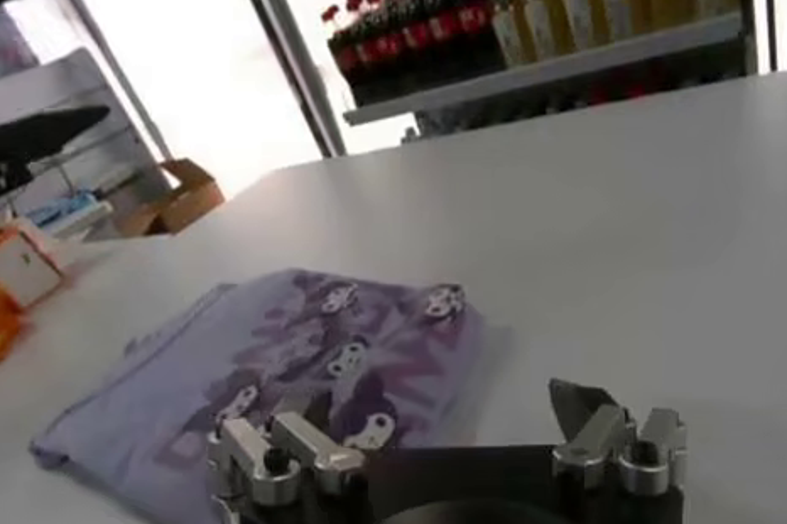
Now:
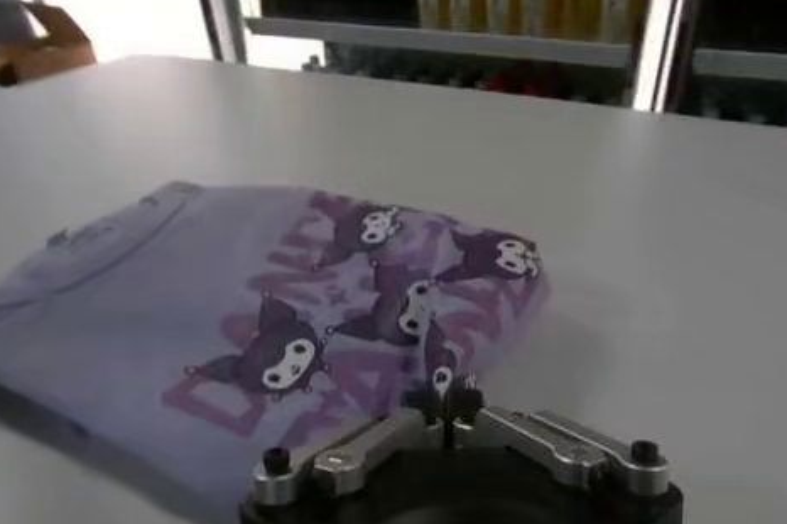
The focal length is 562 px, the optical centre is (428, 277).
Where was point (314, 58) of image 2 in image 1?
[410, 130]
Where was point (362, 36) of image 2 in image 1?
[450, 95]
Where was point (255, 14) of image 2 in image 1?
[351, 107]
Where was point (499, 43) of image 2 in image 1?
[589, 57]
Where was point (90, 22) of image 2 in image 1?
[210, 163]
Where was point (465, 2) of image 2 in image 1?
[546, 30]
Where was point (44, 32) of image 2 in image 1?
[178, 183]
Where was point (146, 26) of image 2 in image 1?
[256, 150]
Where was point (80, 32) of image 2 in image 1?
[204, 174]
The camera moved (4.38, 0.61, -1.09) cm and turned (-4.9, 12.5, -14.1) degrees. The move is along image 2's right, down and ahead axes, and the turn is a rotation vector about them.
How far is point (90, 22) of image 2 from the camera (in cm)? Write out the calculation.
Match in image 1: (210, 163)
Lens distortion: small
Without the rotation = (210, 163) rotated by (4.9, -12.5, 14.1) degrees = (94, 22)
Parallax in x = 94 - 90 = 4 px, too small to triangulate
Estimated depth ≈ 247.3 cm
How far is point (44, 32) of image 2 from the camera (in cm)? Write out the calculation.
Match in image 1: (178, 183)
Lens distortion: small
Without the rotation = (178, 183) rotated by (4.9, -12.5, 14.1) degrees = (49, 33)
Parallax in x = 49 - 44 = 5 px, too small to triangulate
Estimated depth ≈ 263.0 cm
